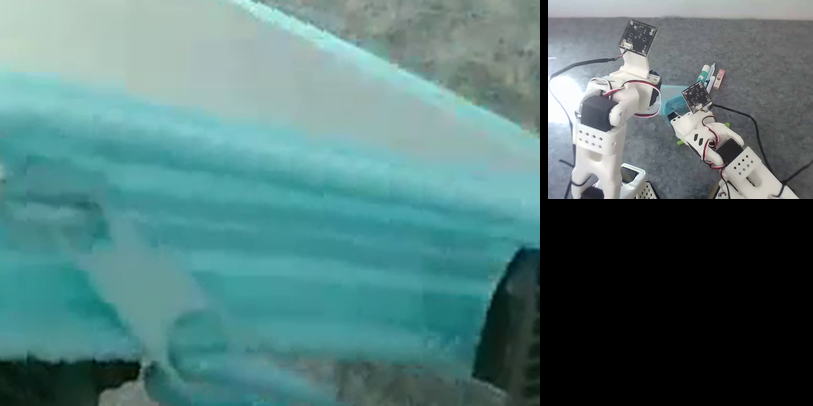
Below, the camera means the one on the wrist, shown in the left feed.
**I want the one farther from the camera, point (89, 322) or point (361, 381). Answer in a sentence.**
That's point (361, 381).

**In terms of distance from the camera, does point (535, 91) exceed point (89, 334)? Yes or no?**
yes

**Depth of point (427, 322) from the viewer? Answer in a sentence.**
Its depth is about 122 millimeters.

